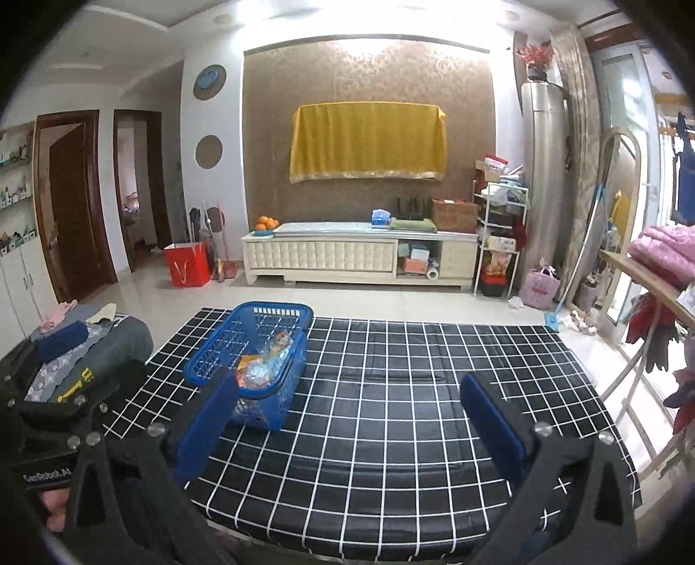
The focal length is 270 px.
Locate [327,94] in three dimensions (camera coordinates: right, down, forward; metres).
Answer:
(-0.164, -1.547, 1.622)

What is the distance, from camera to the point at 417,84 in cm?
151.6

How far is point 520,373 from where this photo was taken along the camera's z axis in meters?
0.508

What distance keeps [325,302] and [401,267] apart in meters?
0.606

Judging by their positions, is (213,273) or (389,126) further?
(213,273)

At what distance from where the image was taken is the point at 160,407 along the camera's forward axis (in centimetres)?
42.4

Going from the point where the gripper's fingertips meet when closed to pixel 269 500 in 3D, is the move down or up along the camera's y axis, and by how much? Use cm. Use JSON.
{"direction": "down", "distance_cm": 26.4}

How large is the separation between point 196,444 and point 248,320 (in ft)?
1.740

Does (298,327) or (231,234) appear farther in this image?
(231,234)

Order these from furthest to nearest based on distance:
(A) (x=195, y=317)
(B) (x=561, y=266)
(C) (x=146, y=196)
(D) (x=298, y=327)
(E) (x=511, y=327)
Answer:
(C) (x=146, y=196), (B) (x=561, y=266), (A) (x=195, y=317), (E) (x=511, y=327), (D) (x=298, y=327)

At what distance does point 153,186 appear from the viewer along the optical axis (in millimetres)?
2778

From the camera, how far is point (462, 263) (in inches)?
70.31

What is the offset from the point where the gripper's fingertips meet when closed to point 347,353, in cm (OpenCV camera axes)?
(-0.3, 10.1, 48.5)

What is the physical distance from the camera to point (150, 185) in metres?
2.751

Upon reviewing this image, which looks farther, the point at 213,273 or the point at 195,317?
the point at 213,273

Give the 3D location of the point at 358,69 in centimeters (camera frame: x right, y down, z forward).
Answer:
(7.7, -173.8, 150.9)

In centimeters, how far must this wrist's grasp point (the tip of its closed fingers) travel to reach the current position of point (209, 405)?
7.0

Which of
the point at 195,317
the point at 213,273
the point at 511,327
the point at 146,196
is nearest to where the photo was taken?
the point at 511,327

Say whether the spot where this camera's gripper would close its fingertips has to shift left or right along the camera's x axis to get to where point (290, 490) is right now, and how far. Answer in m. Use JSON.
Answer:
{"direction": "left", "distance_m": 0.087}

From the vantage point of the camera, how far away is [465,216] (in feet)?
5.547

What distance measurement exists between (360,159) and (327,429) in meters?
1.837

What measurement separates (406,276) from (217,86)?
2316 millimetres

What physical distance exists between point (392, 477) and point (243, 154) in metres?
2.340

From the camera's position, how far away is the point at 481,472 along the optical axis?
1.035 feet

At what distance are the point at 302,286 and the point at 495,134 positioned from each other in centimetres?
196.3

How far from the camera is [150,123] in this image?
235.4 cm

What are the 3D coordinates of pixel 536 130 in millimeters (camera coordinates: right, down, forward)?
(1334, -1168, 1263)
